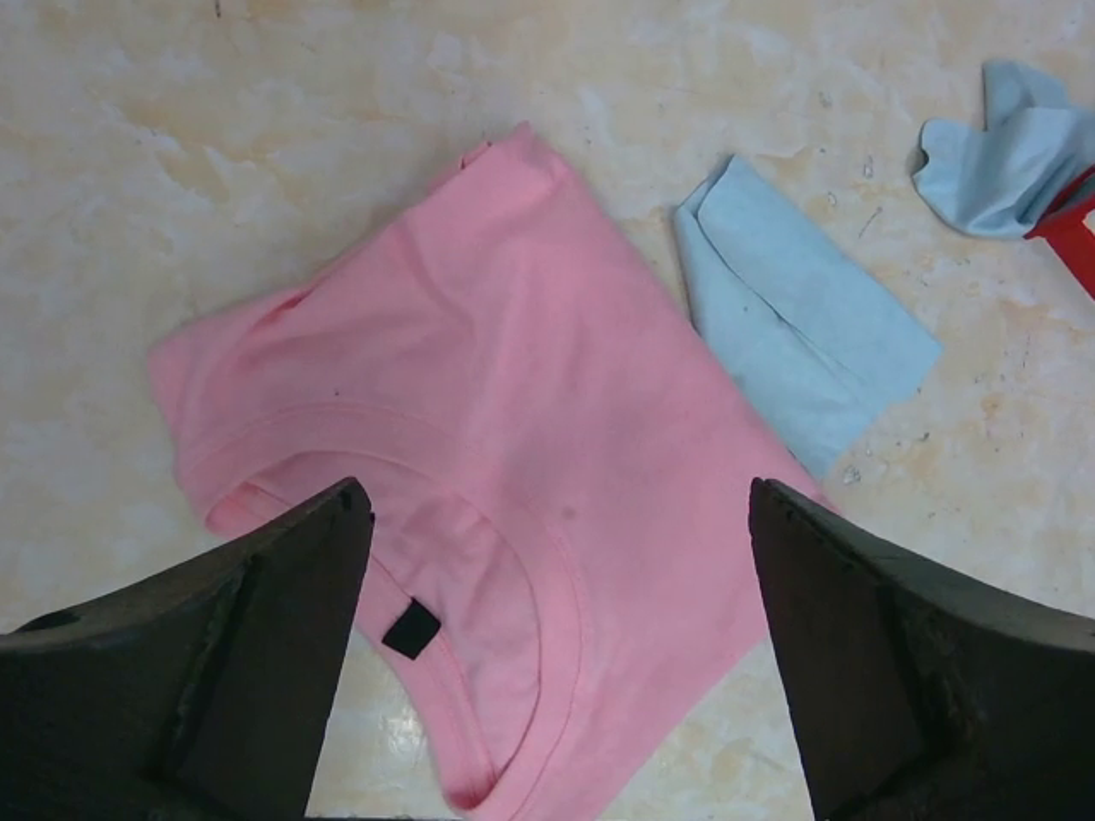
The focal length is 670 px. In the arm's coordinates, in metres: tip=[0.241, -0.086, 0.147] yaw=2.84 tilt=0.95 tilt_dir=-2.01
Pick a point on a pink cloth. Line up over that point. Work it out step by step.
Pink cloth: pixel (553, 448)
Spot straight below the gripper: (509, 479)
Offset right in the image ≈ 0.016 m
Offset up in the image ≈ 0.011 m
Image right, in the arm's axes = (cos(yaw), sin(yaw)) = (cos(2.84), sin(2.84)) = (-0.955, 0.297)
Image up, in the arm's axes = (-sin(yaw), cos(yaw)) = (-0.297, -0.955)
Move = offset right * image right + offset up * image up = 0.016 * (-0.955, 0.297) + 0.011 * (-0.297, -0.955) = (-0.019, -0.006) m
Target = tip + move = (0.241, -0.086) + (-0.019, -0.006) = (0.222, -0.092) m
Distance to move = sqrt((-0.019)^2 + (-0.006)^2) = 0.01992 m
Lined up before the move (within 0.02 m)? 0.01992 < 0.02, so yes
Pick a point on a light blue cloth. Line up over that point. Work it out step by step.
Light blue cloth: pixel (811, 337)
Spot straight below the gripper: (509, 479)
Offset right in the image ≈ 0.140 m
Offset up in the image ≈ 0.062 m
Image right, in the arm's axes = (cos(yaw), sin(yaw)) = (cos(2.84), sin(2.84)) = (-0.955, 0.297)
Image up, in the arm's axes = (-sin(yaw), cos(yaw)) = (-0.297, -0.955)
Move = offset right * image right + offset up * image up = 0.140 * (-0.955, 0.297) + 0.062 * (-0.297, -0.955) = (-0.152, -0.018) m
Target = tip + move = (0.241, -0.086) + (-0.152, -0.018) = (0.089, -0.104) m
Distance to move = sqrt((-0.152)^2 + (-0.018)^2) = 0.153 m
Lined up before the move (within 0.02 m)? 0.153 >= 0.02, so no
